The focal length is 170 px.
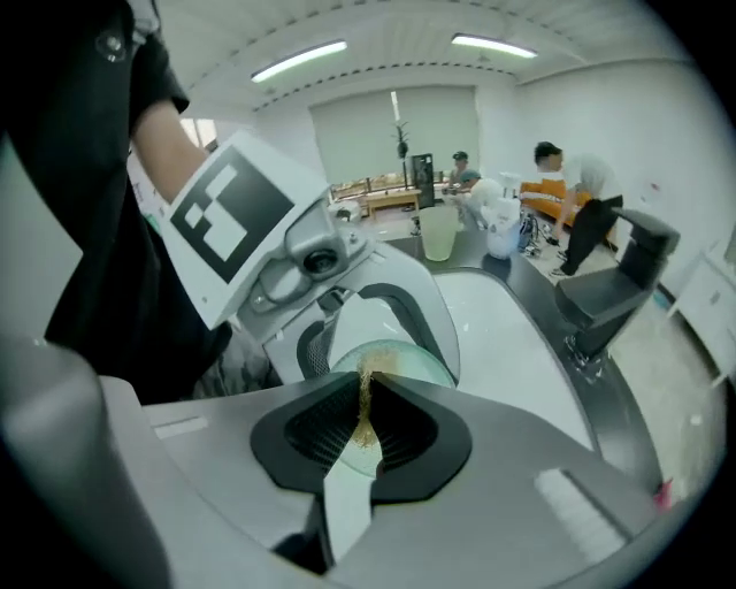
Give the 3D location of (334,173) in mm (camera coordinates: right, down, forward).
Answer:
(-754, -2534, 3478)

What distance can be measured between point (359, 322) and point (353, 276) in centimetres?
17.6

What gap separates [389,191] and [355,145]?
53.54 inches

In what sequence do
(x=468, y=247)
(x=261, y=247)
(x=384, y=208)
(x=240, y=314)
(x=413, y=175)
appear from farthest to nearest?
(x=384, y=208) → (x=413, y=175) → (x=468, y=247) → (x=240, y=314) → (x=261, y=247)

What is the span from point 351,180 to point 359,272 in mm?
4198

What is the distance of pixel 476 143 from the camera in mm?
2764

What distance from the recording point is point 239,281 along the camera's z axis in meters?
0.090

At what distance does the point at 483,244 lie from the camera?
37.5 centimetres

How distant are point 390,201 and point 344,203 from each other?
0.951 metres

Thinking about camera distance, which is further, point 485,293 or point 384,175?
point 384,175

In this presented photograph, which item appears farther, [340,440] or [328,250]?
[328,250]

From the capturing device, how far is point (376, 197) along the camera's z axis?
116.28 inches

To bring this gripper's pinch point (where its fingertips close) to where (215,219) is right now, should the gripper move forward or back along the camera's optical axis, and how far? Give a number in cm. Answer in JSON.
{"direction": "back", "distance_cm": 2.5}

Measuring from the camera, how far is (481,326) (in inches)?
9.45

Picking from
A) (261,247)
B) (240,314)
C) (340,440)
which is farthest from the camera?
(240,314)

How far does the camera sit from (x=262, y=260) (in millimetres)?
95

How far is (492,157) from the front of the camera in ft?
9.103

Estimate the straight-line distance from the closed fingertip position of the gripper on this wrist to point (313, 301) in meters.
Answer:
0.054

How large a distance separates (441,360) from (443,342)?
1.7cm

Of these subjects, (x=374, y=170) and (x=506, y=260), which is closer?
(x=506, y=260)

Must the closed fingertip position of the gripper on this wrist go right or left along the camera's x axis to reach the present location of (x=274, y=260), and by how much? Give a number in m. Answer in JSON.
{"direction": "left", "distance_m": 0.054}

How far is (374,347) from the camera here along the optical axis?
0.318ft

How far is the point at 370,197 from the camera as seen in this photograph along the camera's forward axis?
9.972 feet

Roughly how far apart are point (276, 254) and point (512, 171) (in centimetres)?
496.1

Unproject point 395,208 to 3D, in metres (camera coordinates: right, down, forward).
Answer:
(0.601, -1.701, 3.627)

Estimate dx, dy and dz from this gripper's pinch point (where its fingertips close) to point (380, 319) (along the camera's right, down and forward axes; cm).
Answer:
(2.7, 0.2, 17.8)

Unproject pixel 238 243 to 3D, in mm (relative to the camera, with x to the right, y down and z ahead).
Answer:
(-75, -25, 87)
